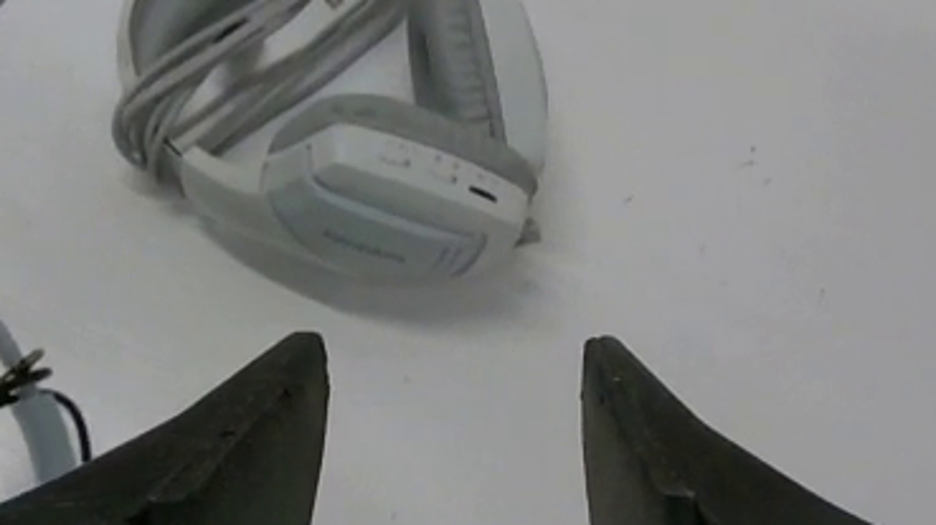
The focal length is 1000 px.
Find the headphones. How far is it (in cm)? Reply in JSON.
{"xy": [374, 186], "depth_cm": 40.0}
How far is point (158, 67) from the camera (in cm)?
44.5
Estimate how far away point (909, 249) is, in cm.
56.4
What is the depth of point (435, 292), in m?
0.481
